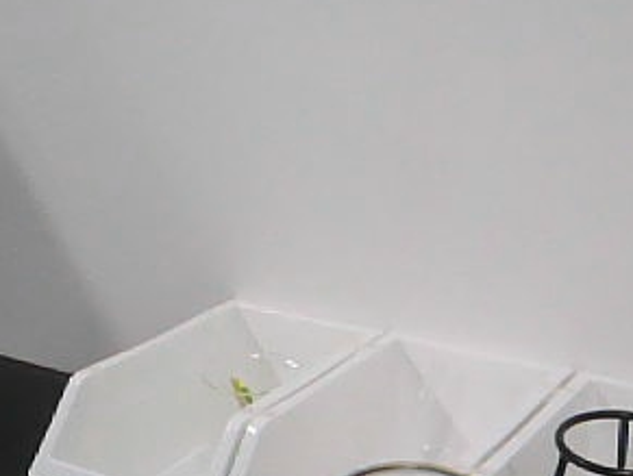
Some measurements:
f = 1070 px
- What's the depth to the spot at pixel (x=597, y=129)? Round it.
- Around 73 centimeters.
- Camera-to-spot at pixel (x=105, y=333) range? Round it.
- Around 105 centimeters.
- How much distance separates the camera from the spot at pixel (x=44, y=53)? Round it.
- Around 100 centimeters.
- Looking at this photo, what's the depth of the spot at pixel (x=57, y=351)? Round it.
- Around 110 centimeters.
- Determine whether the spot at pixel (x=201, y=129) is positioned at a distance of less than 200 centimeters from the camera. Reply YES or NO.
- YES.
